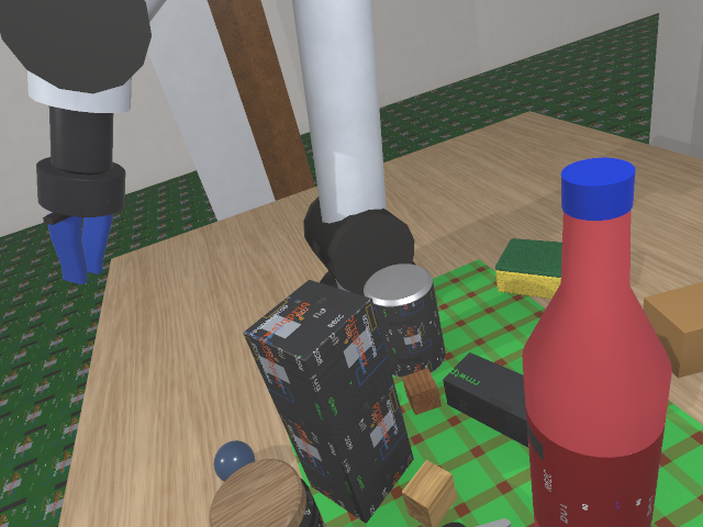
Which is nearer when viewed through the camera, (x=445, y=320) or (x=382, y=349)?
(x=382, y=349)

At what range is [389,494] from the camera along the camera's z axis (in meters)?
0.447

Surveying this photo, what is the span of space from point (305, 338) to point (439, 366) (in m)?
0.254

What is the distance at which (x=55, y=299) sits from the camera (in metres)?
2.511

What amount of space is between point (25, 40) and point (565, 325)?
431 mm

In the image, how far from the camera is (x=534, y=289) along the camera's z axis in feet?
2.034

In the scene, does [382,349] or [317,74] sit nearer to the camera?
[382,349]

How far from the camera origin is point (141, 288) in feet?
2.948

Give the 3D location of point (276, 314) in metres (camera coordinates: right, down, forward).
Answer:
(-0.057, 0.039, 0.384)

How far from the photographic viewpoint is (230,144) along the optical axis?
6.230 feet

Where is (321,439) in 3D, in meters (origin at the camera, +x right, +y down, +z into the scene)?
(-0.023, 0.137, 0.390)

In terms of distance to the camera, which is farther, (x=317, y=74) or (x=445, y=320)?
(x=445, y=320)

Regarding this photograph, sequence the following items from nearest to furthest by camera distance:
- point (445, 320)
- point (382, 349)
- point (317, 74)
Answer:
point (382, 349)
point (317, 74)
point (445, 320)

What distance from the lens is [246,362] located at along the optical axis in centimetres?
65.3

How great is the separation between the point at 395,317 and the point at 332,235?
5.62 inches

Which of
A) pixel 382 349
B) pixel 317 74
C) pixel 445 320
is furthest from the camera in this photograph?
pixel 445 320

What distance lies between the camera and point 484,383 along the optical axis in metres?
0.479

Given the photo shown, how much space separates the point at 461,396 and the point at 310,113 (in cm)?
34.2

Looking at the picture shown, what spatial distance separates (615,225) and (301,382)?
0.739 ft

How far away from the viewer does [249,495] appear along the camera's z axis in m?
0.343

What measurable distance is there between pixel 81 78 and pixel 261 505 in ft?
1.172

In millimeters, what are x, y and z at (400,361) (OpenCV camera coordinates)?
(53, 106, 543)

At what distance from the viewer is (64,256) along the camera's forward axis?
0.506 metres
